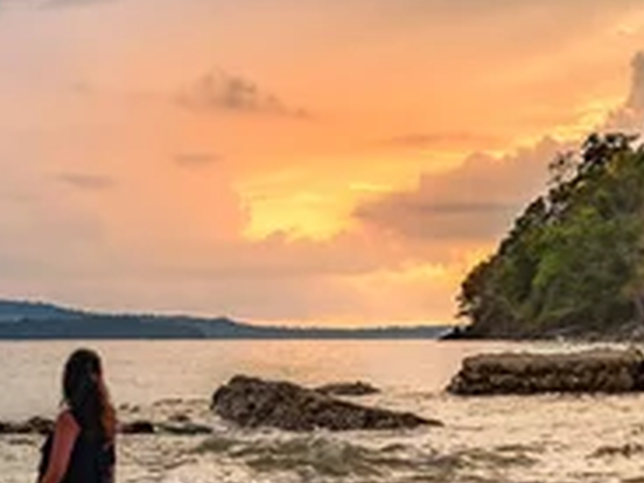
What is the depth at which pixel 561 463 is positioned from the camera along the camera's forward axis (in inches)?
775

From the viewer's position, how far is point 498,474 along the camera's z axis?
18455mm

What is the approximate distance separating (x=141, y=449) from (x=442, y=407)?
13.2 metres

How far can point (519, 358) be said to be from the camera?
42.2 metres

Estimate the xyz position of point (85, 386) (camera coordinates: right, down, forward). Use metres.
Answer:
(-1.50, 0.92, 7.93)

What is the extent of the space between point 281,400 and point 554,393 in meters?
12.9

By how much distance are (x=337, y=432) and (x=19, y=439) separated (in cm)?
658

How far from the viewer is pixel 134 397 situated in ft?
140

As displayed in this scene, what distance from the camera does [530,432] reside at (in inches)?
1015

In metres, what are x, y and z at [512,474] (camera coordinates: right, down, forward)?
(2.69, 3.34, 18.49)

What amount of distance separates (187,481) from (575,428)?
12254mm

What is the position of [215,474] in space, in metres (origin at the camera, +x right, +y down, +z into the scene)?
(-1.57, 3.40, 18.47)

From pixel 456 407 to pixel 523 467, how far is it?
1484cm

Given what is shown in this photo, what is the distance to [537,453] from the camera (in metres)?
21.4

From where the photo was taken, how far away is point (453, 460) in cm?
2040

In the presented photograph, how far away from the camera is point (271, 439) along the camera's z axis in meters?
25.0

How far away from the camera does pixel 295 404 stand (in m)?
29.1

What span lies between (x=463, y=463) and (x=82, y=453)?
42.0 feet
